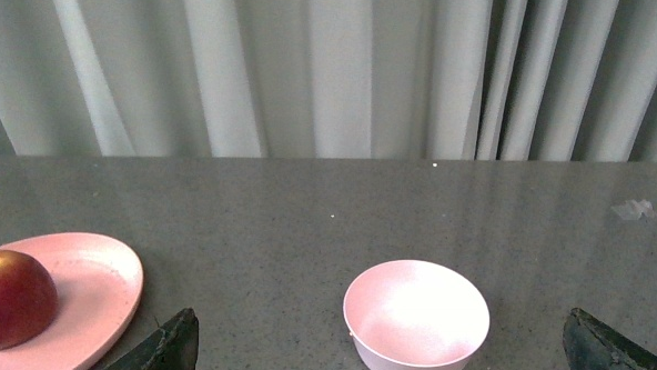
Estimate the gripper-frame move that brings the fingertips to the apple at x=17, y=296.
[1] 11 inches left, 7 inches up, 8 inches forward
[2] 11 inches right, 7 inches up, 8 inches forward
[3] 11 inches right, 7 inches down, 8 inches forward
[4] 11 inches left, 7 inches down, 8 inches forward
4
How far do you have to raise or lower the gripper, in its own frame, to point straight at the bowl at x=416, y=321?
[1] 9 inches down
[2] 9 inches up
1
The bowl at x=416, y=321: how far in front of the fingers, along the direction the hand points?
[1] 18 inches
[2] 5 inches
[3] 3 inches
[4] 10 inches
4
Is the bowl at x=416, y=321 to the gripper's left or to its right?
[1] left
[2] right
2
